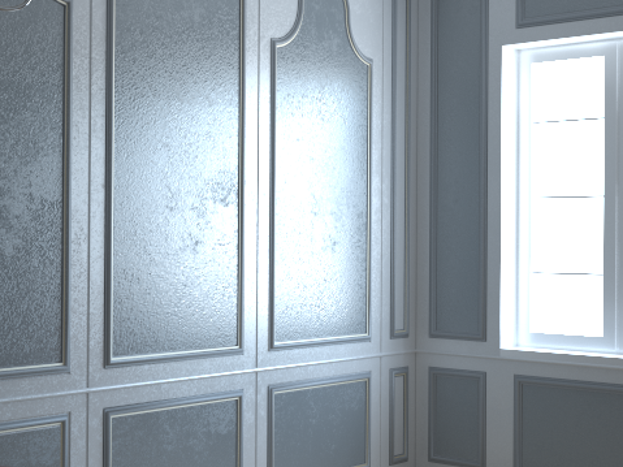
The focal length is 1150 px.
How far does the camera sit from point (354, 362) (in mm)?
5863

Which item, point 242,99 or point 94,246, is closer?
point 94,246

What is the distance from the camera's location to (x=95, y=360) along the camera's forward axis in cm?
446

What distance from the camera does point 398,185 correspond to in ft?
20.3

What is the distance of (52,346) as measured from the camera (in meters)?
4.29

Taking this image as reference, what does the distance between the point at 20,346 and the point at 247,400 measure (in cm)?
134

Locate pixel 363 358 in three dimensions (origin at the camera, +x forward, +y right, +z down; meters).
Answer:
(5.92, 0.26, 0.63)

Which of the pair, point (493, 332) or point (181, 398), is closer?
point (181, 398)

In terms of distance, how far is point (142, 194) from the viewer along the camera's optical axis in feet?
15.3

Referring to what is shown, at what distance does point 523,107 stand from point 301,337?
1734 millimetres

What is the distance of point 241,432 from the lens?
514 centimetres

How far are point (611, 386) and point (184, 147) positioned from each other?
2371mm

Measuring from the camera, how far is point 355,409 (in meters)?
5.87

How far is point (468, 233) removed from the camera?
6.13m

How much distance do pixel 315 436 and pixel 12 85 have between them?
239 centimetres

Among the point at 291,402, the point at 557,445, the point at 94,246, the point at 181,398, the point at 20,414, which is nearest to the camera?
the point at 20,414

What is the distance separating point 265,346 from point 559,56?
215 centimetres

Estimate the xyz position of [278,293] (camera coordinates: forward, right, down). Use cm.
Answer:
(538, -15, 28)

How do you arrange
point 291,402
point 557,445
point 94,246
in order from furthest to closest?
point 557,445, point 291,402, point 94,246

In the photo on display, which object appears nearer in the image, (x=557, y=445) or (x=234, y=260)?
(x=234, y=260)

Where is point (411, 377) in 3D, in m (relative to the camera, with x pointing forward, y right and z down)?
(6.29, 0.53, 0.77)

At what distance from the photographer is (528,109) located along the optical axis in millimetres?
6117

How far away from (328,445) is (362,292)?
0.79 metres
